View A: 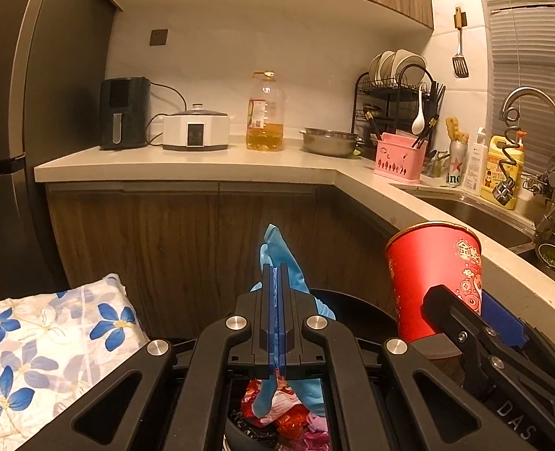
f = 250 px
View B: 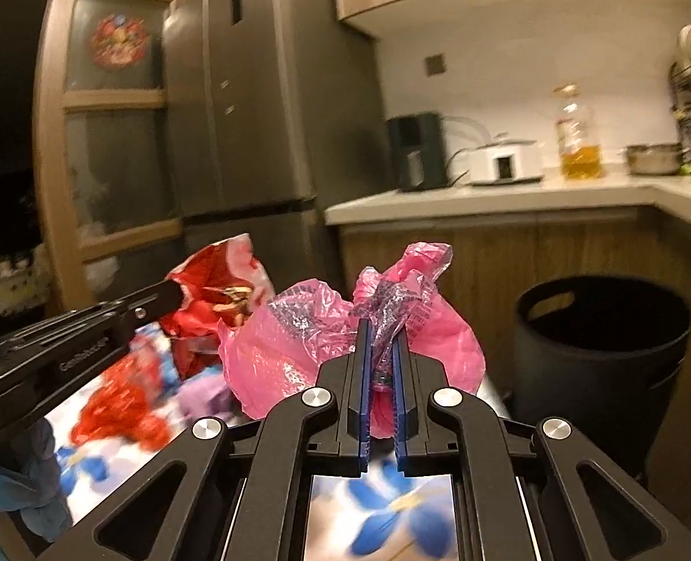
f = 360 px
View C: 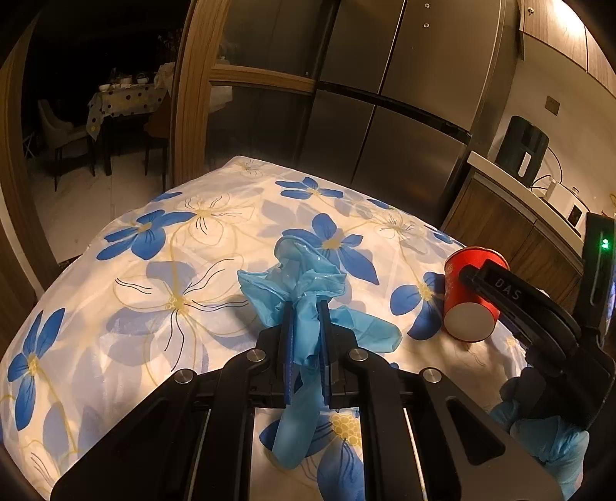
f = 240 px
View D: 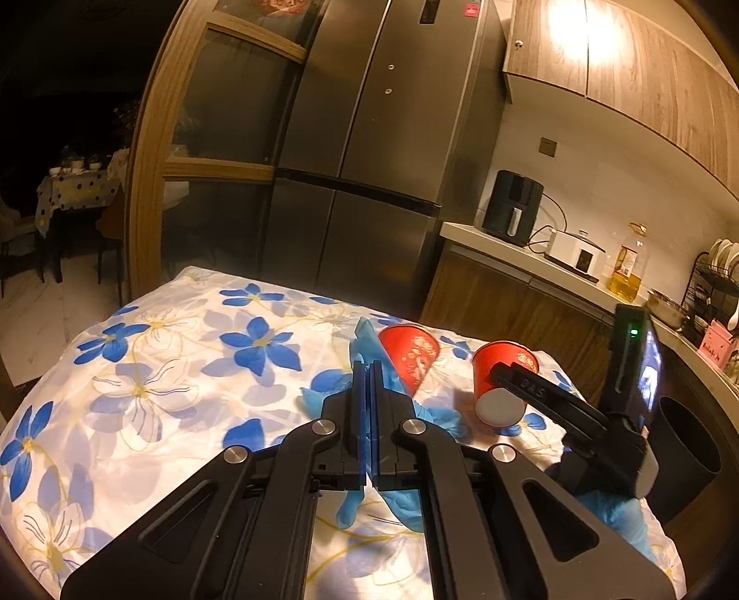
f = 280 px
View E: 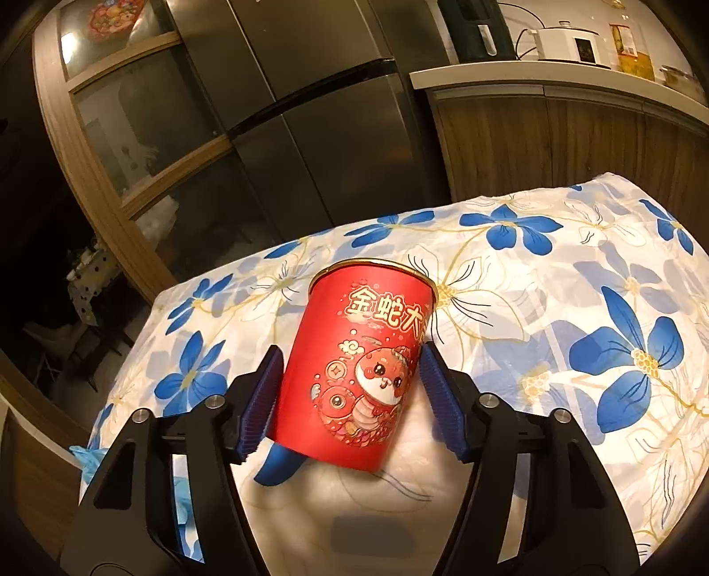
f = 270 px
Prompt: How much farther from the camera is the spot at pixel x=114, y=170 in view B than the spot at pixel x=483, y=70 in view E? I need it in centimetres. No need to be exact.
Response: 77

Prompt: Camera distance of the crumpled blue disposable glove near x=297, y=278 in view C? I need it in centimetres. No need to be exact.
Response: 13

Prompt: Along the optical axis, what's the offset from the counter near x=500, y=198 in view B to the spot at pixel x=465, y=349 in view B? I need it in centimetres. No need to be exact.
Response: -70

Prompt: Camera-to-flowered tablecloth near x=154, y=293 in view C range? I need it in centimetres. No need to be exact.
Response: 14

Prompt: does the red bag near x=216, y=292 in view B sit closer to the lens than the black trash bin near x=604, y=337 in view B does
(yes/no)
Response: yes

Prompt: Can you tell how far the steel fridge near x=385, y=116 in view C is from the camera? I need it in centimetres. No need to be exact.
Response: 72

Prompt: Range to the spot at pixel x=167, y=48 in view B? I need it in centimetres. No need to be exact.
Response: 115

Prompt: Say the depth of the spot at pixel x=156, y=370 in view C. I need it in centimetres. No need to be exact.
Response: 10

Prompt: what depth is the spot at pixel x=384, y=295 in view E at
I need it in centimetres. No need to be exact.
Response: 11

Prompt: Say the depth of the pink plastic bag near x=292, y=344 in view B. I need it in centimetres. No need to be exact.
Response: 14

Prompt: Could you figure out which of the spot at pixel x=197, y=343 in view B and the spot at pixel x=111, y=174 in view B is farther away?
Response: spot at pixel x=111, y=174 in view B

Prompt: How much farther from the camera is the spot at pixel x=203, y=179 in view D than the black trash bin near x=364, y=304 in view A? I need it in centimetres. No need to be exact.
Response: 56

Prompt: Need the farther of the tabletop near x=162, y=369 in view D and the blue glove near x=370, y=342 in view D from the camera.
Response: tabletop

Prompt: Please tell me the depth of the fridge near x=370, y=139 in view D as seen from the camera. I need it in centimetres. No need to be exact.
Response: 82

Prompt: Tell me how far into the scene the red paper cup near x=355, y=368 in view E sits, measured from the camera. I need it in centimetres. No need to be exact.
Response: 9

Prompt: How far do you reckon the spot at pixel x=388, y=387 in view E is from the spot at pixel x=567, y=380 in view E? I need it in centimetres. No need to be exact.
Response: 10

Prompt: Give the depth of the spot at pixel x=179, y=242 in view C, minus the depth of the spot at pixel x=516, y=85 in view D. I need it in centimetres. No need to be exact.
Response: -66

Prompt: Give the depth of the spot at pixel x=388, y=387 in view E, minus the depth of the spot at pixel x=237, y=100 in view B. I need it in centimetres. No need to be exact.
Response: -92

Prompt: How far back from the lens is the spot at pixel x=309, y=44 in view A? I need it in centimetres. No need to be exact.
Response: 103

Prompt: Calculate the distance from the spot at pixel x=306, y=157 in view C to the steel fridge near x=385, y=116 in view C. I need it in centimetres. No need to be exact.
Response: 46

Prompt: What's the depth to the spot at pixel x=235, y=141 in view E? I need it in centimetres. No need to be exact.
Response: 86

